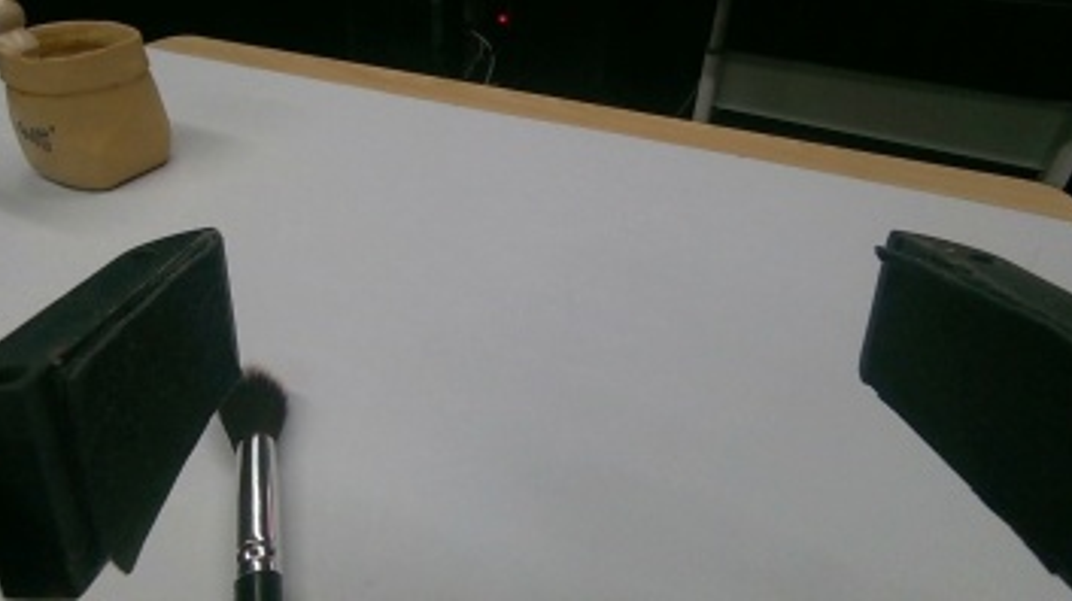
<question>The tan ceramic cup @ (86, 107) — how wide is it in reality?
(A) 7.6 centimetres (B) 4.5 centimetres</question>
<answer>A</answer>
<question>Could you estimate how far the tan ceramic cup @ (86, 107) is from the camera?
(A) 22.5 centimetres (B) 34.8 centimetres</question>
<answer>B</answer>
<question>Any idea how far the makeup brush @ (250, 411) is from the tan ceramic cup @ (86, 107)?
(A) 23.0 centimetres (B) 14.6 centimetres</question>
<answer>A</answer>
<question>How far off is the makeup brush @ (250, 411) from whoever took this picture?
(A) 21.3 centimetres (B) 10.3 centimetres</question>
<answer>A</answer>
